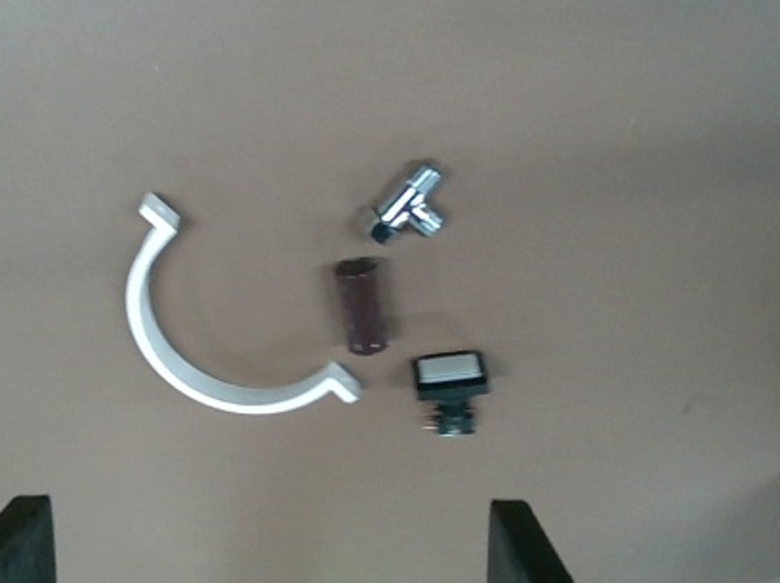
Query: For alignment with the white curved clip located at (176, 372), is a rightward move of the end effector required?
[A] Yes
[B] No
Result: B
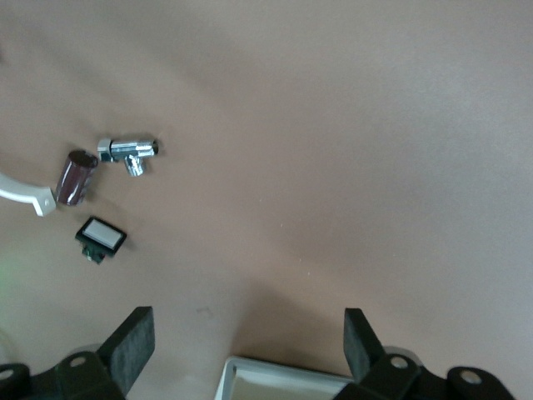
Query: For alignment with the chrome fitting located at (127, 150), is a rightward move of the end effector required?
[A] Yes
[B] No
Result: B
